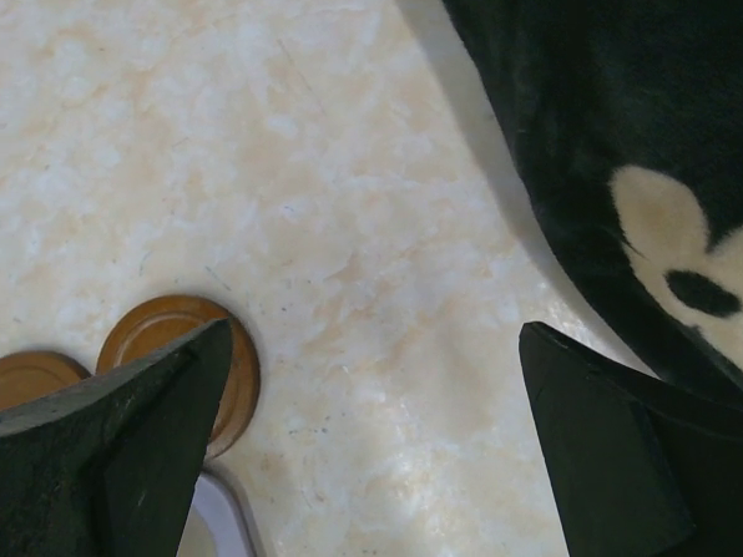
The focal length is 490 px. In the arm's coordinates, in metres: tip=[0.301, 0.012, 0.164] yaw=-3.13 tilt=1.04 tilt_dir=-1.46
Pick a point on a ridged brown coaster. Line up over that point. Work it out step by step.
Ridged brown coaster: pixel (165, 319)
Where the gripper would land: (422, 334)
Gap right in the picture ≈ -0.163 m
Gap up in the picture ≈ 0.009 m
Picture right, in the arm's axes = (cos(yaw), sin(yaw)) = (cos(-3.13), sin(-3.13)) = (-1.000, -0.012)
Picture up, in the arm's axes = (-sin(yaw), cos(yaw)) = (0.012, -1.000)
Move = gap right · picture right + gap up · picture up = -0.163 · (-1.000, -0.012) + 0.009 · (0.012, -1.000) = (0.163, -0.007) m
Target = tip + move = (0.301, 0.012) + (0.163, -0.007) = (0.464, 0.005) m
Length of the move = √(0.163² + (-0.007)²) = 0.163 m
Lined up already (within 0.02 m)? 0.163 ≥ 0.02, so no
